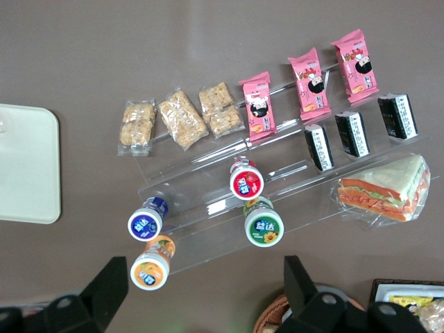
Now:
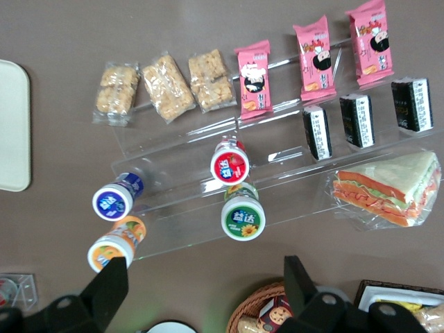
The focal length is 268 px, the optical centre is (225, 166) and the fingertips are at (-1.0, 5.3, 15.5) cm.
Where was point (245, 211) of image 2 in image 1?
[266, 221]
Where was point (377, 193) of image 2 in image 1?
[376, 195]
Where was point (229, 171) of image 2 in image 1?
[247, 187]
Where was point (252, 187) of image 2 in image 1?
[267, 200]
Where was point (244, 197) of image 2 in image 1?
[263, 208]
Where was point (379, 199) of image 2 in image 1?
[379, 200]
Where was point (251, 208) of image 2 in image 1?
[271, 217]
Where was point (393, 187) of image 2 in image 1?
[389, 189]
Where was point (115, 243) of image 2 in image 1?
[154, 259]
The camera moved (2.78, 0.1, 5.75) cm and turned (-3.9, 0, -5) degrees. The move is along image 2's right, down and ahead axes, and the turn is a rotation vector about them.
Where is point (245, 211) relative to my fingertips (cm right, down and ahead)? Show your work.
Same point in image 1: (266, 221)
Lens distortion: small
Without the rotation = (266, 221) rotated by (3.9, 0, 5) degrees = (261, 206)
Parallax in x = 261 − 245 = 16 px
Pixels from centre = 261 − 225 = 36 px
Depth = (focal length × move right − pixels from centre × move ahead) ÷ parallax = (268 × 2.78 − 36 × 5.75) ÷ 16 = (745.04 − 207) ÷ 16 = 538.04 ÷ 16 = 33.6 cm
Right of the camera = (x − centre x) × depth ÷ focal length = (245 − 225) × 33.6 ÷ 268 = 2.5 cm
Down from the camera = (y − centre y) × depth ÷ focal length = (211 − 166) × 33.6 ÷ 268 = 5.6 cm
From the fingertips = (right, down, depth) − fingertips = (2.5, 5.6, 33.6) − (-1.0, 5.3, 15.5) = (3.5, 0.3, 18.1) cm
Between the fingers? no
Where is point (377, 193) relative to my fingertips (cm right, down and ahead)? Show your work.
Same point in image 1: (376, 195)
Lens distortion: small
Without the rotation = (376, 195) rotated by (3.9, 0, 5) degrees = (373, 190)
Parallax in x = 373 − 377 = -4 px, too small to triangulate
Depth by eye ≈ 33.2 cm
Right of the camera ≈ 19.0 cm
Down from the camera ≈ 3.3 cm
From the fingertips = (right, down, depth) − fingertips = (19.0, 3.3, 33.2) − (-1.0, 5.3, 15.5) = (20.0, -2.0, 17.7) cm
Between the fingers? no
